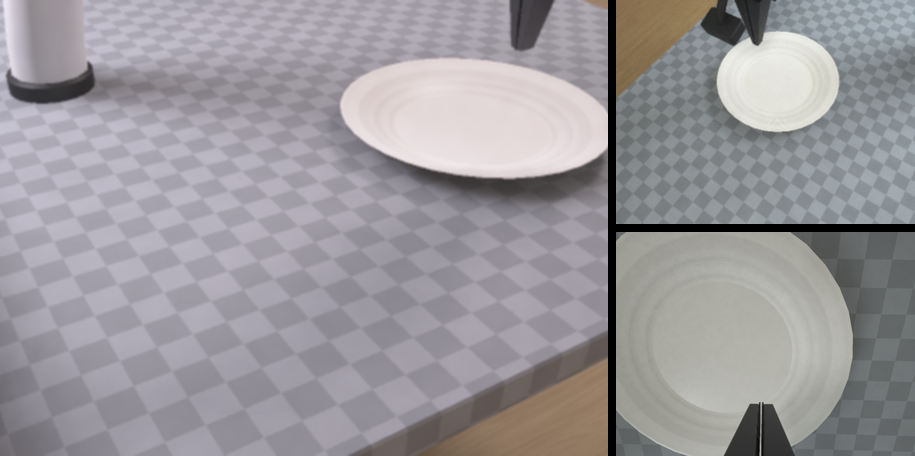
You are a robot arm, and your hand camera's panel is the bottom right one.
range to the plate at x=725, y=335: 7.6 in
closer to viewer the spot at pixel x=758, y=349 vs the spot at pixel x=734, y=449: the spot at pixel x=734, y=449
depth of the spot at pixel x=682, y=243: 6.2 in
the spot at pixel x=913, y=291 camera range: 7.1 in
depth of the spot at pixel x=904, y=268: 6.9 in
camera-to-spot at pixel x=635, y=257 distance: 6.3 in
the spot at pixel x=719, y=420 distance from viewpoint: 8.8 in
